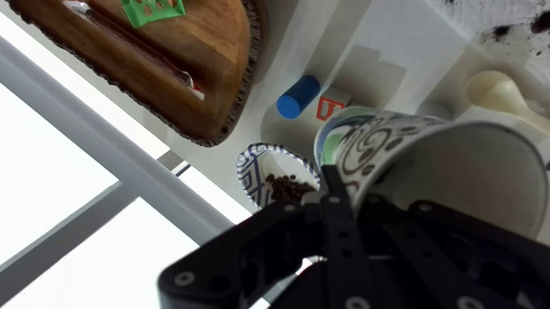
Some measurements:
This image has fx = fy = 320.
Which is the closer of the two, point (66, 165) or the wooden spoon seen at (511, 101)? the wooden spoon seen at (511, 101)
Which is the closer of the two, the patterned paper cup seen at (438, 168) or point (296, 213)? point (296, 213)
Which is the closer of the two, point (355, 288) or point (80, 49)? point (355, 288)
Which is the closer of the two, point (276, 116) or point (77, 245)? point (276, 116)
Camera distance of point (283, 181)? 495 millimeters
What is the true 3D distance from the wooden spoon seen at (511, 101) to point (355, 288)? 311 millimeters
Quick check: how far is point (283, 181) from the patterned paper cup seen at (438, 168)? 325 millimeters
